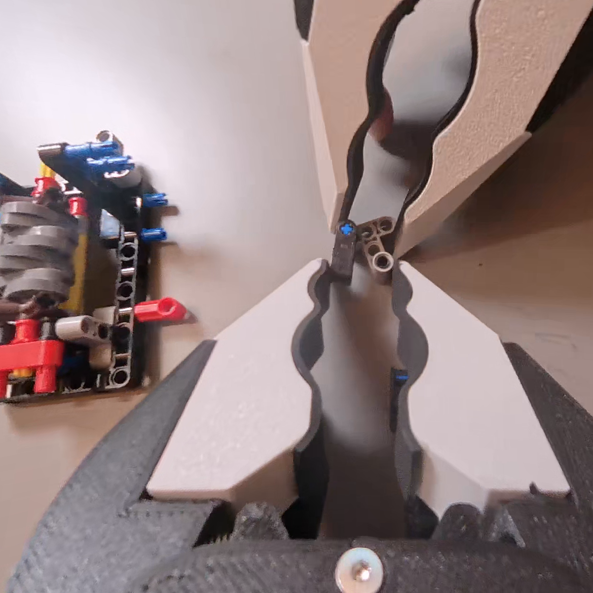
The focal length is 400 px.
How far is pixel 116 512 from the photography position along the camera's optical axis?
0.214 feet

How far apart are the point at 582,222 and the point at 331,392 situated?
120 mm

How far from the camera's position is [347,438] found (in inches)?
5.53

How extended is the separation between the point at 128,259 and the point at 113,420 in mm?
61

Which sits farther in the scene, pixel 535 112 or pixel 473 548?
pixel 535 112

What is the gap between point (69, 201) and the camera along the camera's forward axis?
0.180 metres

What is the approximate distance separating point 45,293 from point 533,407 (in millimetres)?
149

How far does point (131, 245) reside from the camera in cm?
16.9

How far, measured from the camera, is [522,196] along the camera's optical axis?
0.150m

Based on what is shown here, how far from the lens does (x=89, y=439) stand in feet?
0.527

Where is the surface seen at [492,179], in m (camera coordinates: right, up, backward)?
(0.083, 0.049, -0.154)

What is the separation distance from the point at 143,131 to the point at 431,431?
183 mm

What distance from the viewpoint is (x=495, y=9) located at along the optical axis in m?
0.090

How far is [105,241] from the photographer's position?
0.569 feet

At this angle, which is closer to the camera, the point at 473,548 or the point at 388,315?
the point at 473,548

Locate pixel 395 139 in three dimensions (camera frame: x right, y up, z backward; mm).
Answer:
(45, 68, -168)
